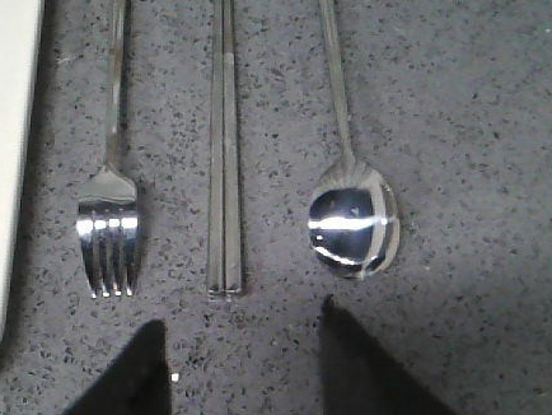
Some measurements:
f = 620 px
> Need to know if point (51, 107) is further from the camera than point (6, 225). Write 1 for yes and 0 for no.
1
> Work out how far point (483, 332) is from point (5, 313).
18.1cm
> How far are point (60, 368) and point (121, 363) from each other?
15.8cm
> How far back from the lens is point (405, 42)?
29.8cm
